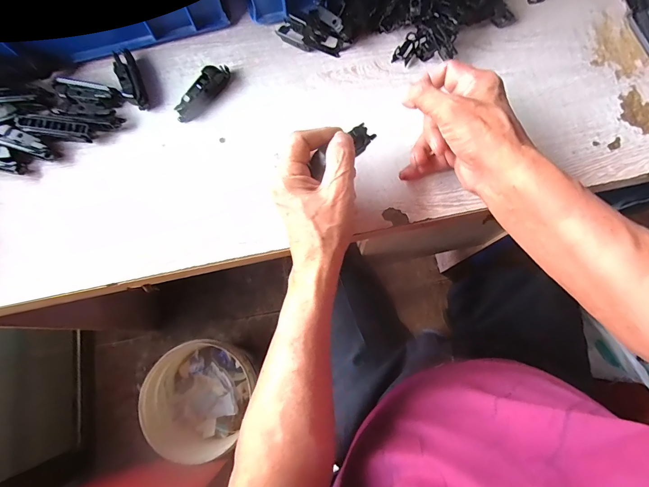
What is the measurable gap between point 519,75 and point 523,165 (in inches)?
8.11

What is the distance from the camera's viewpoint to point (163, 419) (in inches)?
33.94

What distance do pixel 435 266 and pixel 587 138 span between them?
0.803 metres

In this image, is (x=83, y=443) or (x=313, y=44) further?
(x=83, y=443)

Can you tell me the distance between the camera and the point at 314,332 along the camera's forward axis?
0.294 m

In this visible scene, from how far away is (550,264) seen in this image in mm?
287

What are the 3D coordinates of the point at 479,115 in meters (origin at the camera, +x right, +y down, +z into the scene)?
(0.122, -0.101, 0.273)

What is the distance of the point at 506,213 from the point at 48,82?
19.95 inches

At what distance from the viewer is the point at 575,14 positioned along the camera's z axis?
0.422 meters

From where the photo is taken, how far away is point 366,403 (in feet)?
1.449

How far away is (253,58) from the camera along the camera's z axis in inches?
16.26

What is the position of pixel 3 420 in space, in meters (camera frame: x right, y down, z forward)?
(-0.878, 0.484, 0.945)

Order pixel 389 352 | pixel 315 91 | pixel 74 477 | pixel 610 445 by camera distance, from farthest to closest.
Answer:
pixel 74 477 → pixel 389 352 → pixel 315 91 → pixel 610 445

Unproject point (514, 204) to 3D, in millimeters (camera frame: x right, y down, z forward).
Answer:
(154, -31, 279)

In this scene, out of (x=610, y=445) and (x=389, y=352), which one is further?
(x=389, y=352)

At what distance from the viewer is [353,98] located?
0.403m

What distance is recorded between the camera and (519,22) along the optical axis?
1.377 feet

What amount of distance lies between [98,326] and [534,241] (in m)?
0.906

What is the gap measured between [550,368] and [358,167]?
1.593ft

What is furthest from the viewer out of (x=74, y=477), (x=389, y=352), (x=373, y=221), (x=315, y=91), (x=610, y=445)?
(x=74, y=477)

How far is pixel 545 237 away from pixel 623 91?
0.262 metres

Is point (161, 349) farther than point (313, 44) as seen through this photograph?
Yes

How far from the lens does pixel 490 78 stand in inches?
11.60
